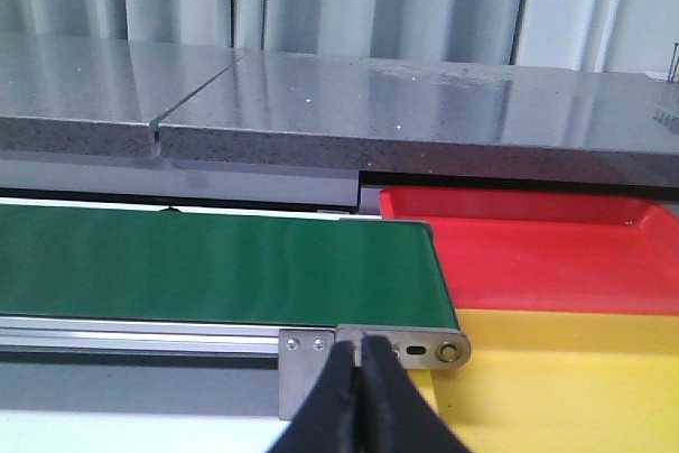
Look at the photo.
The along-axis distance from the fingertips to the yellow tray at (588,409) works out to 20.5 centimetres.
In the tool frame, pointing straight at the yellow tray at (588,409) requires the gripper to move down.
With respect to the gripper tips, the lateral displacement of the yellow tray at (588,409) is 14.9 centimetres to the right.
